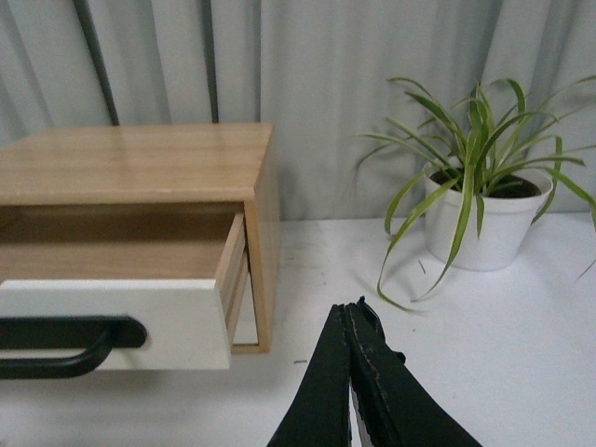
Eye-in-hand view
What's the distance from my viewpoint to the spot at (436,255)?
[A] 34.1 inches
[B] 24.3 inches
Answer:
B
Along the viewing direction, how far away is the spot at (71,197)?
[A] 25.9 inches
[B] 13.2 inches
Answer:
B
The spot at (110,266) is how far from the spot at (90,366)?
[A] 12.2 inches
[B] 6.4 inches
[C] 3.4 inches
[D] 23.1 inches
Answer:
B
